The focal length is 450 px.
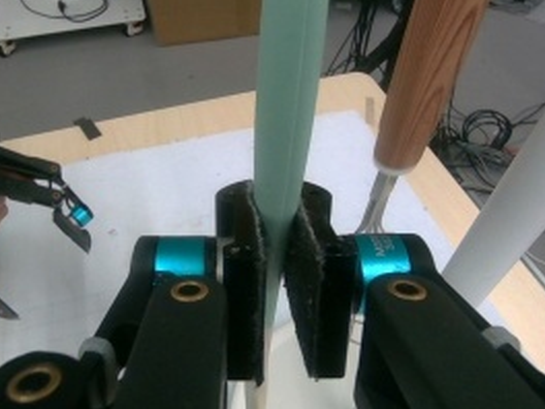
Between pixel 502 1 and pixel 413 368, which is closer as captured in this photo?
pixel 413 368

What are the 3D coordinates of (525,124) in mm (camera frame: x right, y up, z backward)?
(879, 279, -1669)

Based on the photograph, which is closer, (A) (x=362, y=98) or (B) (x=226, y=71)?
(A) (x=362, y=98)

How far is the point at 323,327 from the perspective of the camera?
84 millimetres

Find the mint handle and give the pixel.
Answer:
[287, 100]

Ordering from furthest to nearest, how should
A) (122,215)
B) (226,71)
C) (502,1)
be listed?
(502,1) > (226,71) > (122,215)

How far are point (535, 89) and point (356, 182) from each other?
1580 mm

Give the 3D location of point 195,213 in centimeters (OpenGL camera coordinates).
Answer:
(-9.3, -1.1, -52.6)

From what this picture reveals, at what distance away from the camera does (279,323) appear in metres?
0.445

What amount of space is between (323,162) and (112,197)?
0.270 meters

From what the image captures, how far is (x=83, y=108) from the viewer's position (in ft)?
5.247

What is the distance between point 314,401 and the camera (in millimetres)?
388

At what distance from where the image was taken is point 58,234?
496 mm

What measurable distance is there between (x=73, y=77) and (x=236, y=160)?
1.432 meters

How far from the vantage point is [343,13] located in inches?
83.48

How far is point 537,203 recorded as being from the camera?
148 mm

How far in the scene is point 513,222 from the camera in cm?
15.6

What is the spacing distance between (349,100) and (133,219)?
37.8 centimetres
